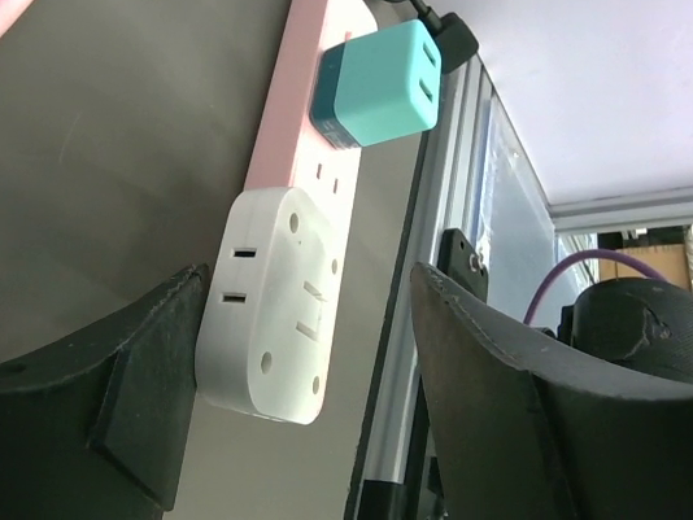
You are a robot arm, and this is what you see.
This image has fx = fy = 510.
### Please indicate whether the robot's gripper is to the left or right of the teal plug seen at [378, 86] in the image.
Left.

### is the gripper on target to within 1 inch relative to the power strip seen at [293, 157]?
Yes.

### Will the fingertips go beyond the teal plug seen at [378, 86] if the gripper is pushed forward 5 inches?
Yes.

